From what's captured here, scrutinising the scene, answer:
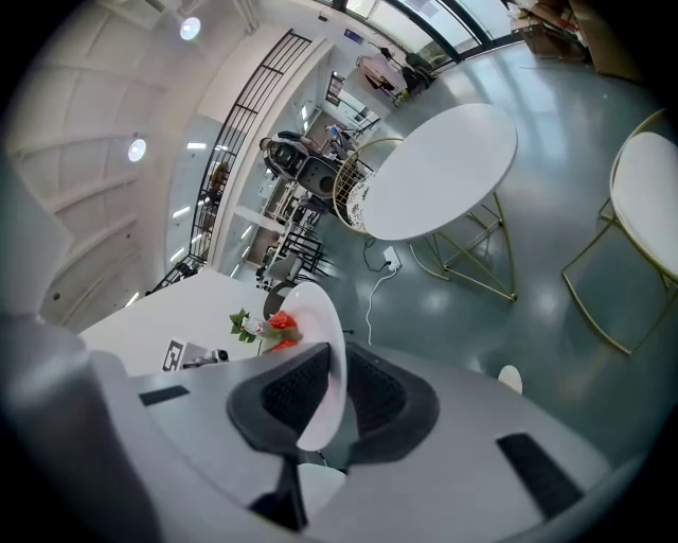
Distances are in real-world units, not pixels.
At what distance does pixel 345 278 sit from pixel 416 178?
1474mm

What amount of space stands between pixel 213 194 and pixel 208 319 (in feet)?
12.786

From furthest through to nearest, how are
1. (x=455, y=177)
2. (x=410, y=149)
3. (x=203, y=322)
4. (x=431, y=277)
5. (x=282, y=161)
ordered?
(x=203, y=322) > (x=282, y=161) > (x=431, y=277) > (x=410, y=149) > (x=455, y=177)

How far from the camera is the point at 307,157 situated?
1228mm

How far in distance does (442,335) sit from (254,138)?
16.282ft

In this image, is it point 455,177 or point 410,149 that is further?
point 410,149

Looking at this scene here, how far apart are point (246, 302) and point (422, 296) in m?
3.054

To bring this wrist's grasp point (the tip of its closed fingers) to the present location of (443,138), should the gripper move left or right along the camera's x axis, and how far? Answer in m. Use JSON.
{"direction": "right", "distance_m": 0.269}

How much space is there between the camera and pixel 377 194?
19.04 inches

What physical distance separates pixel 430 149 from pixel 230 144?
508.6 cm

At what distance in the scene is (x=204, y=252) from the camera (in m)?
4.670

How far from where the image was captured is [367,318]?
120.9 cm

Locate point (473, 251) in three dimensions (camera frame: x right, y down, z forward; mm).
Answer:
(705, -80, 692)

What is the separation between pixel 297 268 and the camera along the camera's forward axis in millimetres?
2076

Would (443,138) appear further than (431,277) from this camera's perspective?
No

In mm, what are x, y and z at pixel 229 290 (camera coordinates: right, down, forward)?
(-2213, 466, 2851)

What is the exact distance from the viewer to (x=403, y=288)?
102.3cm

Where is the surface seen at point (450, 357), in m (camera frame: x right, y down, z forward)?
(0.522, 0.424, 0.595)

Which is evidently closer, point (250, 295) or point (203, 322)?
point (203, 322)

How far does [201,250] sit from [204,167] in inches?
112.17

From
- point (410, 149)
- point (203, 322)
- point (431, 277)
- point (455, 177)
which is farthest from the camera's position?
point (203, 322)

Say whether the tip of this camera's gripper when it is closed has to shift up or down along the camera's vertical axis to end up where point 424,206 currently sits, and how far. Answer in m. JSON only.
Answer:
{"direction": "up", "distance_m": 0.171}

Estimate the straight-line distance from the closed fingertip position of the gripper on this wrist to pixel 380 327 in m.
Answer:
1.060

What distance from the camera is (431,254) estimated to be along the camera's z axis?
0.919 meters

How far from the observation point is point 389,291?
3.688 feet

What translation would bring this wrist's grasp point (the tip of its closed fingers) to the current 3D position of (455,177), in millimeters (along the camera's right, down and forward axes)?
(217, -215, 122)

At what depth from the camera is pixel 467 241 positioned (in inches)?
28.94
